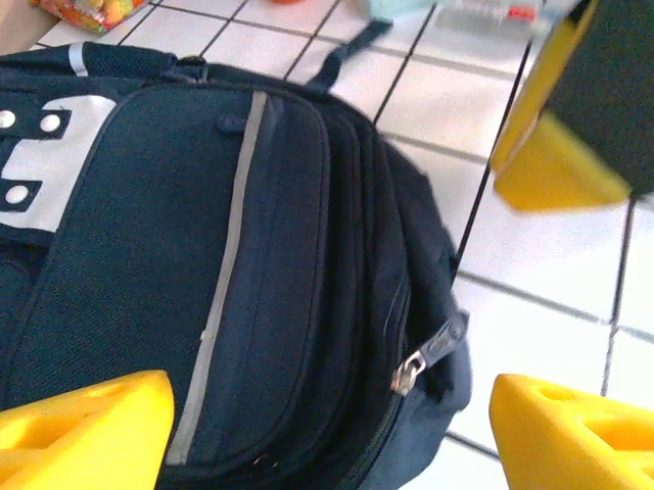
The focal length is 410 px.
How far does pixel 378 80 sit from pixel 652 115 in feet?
0.970

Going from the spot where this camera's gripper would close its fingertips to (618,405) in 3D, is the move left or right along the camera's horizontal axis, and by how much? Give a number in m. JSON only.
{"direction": "right", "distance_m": 0.053}

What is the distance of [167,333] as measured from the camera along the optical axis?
0.208 meters

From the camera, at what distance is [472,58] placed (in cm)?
36.9

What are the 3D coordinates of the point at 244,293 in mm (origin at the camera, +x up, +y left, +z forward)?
(-25, 43, 216)

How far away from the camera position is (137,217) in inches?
9.51

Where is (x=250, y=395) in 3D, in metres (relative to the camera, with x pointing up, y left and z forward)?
(-0.071, 0.036, 0.194)

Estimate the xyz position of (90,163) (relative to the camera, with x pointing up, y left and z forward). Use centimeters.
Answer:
(5.4, 15.3, 26.1)

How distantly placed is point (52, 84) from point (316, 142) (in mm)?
215

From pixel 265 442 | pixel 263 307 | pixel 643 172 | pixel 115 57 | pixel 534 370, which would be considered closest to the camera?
pixel 643 172

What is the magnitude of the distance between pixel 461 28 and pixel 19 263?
0.415 metres

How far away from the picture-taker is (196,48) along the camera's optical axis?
41.6cm

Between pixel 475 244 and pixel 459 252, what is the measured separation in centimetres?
1.3

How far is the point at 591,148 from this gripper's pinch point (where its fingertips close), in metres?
0.093

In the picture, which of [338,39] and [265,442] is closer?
[265,442]

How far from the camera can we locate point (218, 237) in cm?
23.2

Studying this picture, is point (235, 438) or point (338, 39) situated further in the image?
point (338, 39)

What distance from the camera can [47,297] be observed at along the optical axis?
222mm

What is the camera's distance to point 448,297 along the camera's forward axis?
0.202m

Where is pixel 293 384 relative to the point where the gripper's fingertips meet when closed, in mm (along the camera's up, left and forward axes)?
(-32, 16, 101)

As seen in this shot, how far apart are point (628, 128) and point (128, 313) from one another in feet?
0.733

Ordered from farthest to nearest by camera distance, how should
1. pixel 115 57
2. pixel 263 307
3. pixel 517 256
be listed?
pixel 115 57 > pixel 517 256 > pixel 263 307

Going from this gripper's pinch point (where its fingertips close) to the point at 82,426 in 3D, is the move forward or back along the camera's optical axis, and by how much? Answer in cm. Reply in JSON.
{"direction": "back", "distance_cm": 2.7}

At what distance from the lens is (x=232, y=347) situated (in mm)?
203

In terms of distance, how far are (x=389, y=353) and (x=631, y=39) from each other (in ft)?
0.431

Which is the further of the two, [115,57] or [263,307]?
[115,57]

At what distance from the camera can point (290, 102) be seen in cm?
27.4
